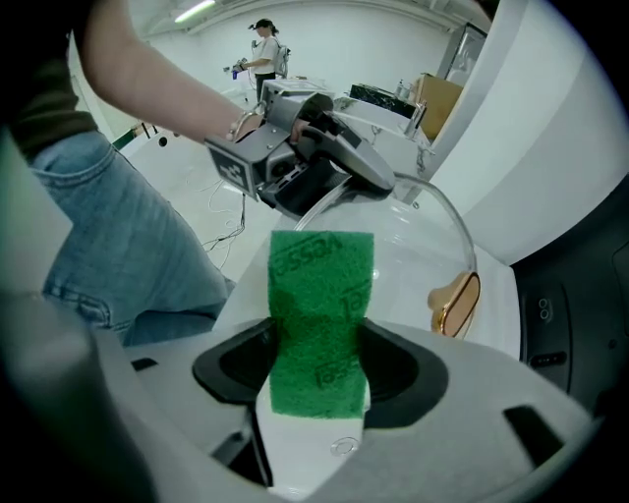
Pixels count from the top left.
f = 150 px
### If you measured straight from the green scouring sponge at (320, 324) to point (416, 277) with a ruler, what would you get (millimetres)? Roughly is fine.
196 mm

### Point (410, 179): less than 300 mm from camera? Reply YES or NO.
YES

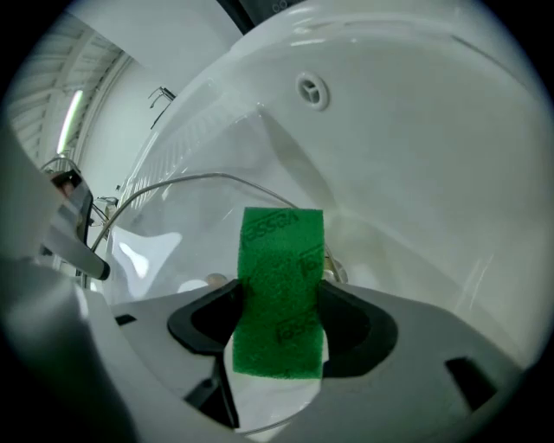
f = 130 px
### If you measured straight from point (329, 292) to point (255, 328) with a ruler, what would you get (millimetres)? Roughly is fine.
63 mm

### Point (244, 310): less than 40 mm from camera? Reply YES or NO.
NO

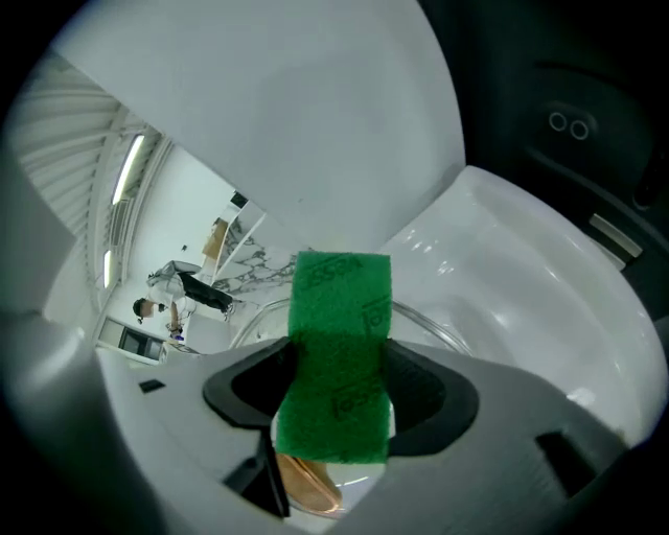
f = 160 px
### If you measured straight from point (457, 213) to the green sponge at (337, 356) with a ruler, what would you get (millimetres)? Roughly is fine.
166 mm

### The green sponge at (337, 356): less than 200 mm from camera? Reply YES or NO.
YES

